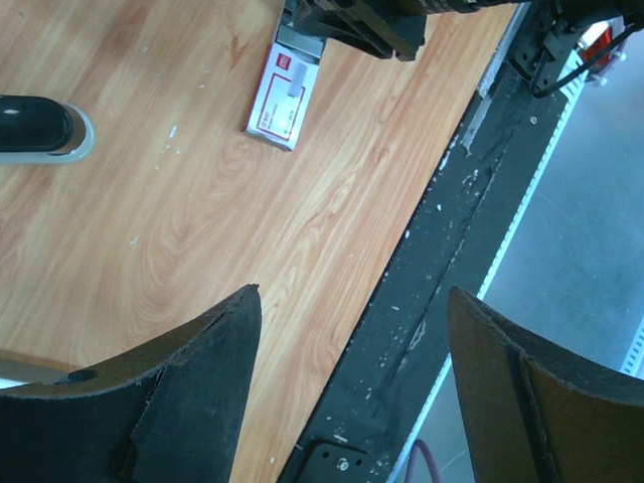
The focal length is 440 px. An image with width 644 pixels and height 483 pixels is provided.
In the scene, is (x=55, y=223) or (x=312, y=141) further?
(x=312, y=141)

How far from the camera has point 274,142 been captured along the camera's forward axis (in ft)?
1.096

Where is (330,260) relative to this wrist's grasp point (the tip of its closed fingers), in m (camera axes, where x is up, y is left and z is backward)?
(0.003, 0.003, -0.228)

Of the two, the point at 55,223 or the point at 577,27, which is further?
the point at 577,27

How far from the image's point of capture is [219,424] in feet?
0.348

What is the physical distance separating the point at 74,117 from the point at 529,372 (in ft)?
0.821

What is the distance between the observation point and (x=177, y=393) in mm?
80

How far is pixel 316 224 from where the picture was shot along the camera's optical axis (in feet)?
1.201

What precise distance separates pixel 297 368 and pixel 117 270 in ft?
0.543

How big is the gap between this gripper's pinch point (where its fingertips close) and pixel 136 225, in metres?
0.212

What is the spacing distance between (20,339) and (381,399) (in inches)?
11.67

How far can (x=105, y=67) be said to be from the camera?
0.286m

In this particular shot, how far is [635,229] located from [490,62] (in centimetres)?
34.8

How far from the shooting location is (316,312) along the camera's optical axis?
1.244 feet

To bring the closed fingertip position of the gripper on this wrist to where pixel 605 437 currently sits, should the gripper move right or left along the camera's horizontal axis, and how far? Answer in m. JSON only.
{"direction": "right", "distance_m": 0.026}

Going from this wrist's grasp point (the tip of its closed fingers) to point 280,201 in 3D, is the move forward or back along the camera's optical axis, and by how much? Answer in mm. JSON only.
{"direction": "forward", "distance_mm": 201}

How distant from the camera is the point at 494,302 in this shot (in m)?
0.466

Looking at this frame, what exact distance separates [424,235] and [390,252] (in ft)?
0.128

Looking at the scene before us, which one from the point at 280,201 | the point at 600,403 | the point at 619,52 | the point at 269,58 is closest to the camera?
the point at 600,403

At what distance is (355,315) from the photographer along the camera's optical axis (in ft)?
1.302

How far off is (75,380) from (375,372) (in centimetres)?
36.6

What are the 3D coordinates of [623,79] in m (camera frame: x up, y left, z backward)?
(0.201, -0.373, -0.507)

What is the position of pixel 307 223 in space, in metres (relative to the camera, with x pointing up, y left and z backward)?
(0.014, 0.011, -0.362)

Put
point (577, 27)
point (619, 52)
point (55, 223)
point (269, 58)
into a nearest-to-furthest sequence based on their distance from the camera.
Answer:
1. point (55, 223)
2. point (269, 58)
3. point (577, 27)
4. point (619, 52)

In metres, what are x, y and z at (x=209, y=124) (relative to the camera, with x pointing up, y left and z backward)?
(0.084, 0.079, -0.318)

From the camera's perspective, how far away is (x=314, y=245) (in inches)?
14.48

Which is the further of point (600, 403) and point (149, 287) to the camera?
point (149, 287)
